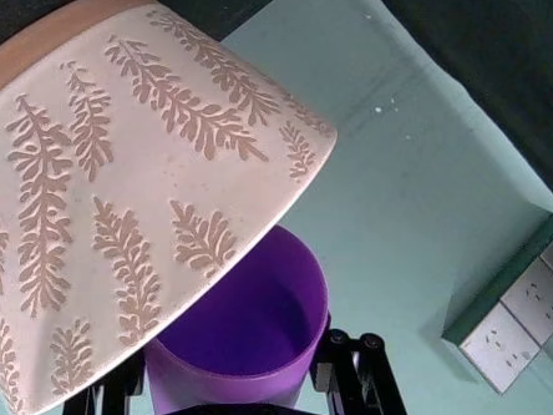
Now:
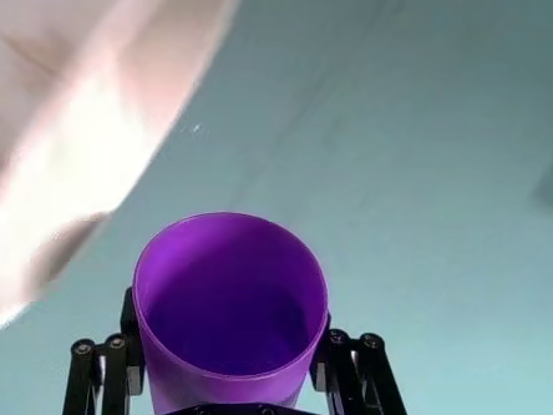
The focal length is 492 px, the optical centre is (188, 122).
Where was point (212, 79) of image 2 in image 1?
hidden
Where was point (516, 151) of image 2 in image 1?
[413, 287]
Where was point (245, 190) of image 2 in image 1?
hidden
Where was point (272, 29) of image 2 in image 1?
hidden
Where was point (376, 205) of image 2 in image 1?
hidden
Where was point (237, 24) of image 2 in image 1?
hidden
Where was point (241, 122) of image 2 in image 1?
hidden
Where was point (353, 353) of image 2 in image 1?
on the gripper
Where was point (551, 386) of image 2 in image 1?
out of view
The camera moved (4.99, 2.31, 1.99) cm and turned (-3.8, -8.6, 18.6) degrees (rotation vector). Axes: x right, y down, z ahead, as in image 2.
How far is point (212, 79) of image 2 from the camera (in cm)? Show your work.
Match in image 1: hidden, so can't triangulate
Estimated depth ≈ 67.5 cm
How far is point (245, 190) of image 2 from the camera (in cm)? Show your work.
Match in image 1: hidden, so can't triangulate
Estimated depth ≈ 65.7 cm
